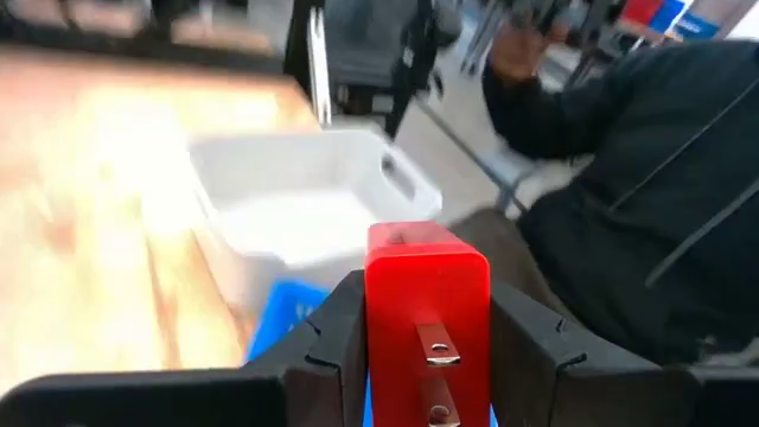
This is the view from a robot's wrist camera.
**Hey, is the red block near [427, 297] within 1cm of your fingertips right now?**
no

